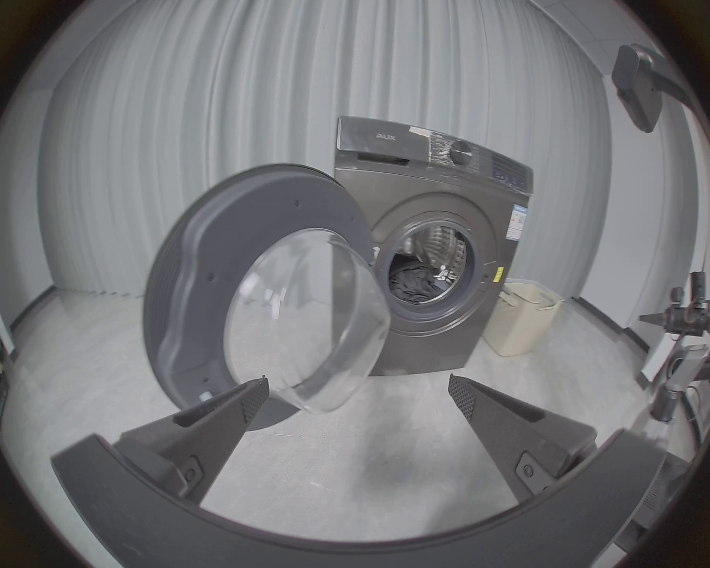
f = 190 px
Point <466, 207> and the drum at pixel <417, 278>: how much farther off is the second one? roughly 0.258 m
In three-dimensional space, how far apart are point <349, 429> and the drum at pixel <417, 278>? roughly 0.582 m
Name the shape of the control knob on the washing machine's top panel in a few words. Round, like a disc
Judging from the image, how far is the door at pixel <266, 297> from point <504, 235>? roughly 0.640 m
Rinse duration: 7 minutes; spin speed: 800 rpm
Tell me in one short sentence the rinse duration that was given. The rinse duration is 7 minutes.
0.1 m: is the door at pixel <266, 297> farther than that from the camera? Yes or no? yes
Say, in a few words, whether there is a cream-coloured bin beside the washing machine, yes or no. Yes, there is.
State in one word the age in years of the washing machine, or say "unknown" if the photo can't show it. Unknown
